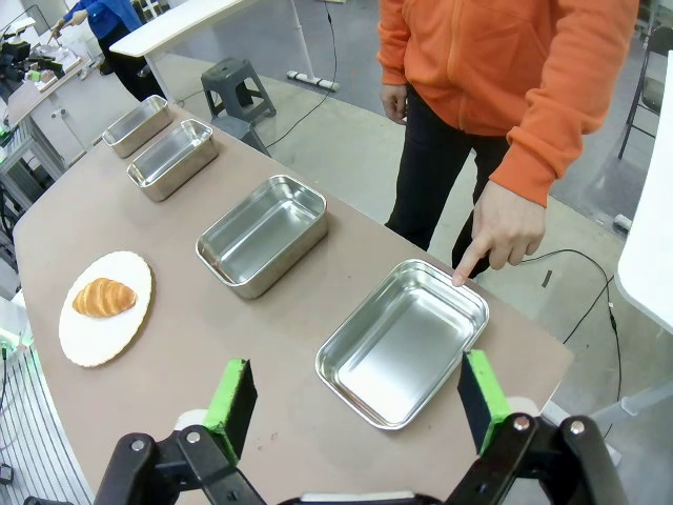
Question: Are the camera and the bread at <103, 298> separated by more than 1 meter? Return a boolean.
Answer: false

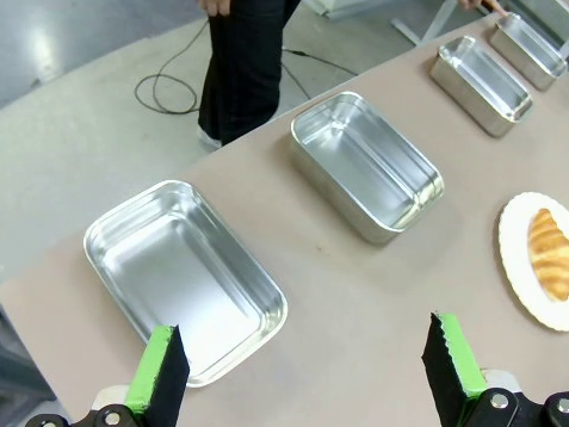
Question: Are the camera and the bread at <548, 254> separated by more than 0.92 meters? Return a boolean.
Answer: false

